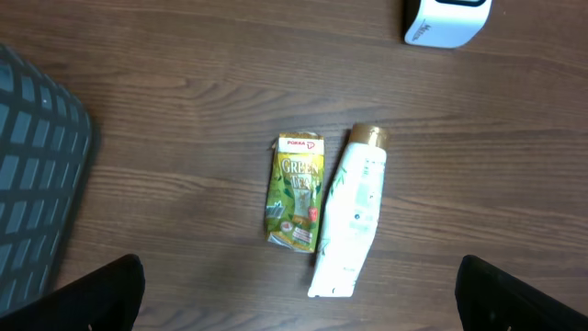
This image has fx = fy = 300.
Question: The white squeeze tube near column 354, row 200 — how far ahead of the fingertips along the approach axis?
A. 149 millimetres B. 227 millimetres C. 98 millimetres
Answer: B

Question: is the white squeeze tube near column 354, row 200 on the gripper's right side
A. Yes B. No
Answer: A

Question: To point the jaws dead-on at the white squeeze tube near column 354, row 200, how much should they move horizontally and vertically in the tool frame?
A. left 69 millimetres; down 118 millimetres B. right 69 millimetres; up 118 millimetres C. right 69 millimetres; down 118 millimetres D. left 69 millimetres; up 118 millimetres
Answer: C

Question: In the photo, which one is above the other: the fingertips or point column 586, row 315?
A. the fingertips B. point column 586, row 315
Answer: A

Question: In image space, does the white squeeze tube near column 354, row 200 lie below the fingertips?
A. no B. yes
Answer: A

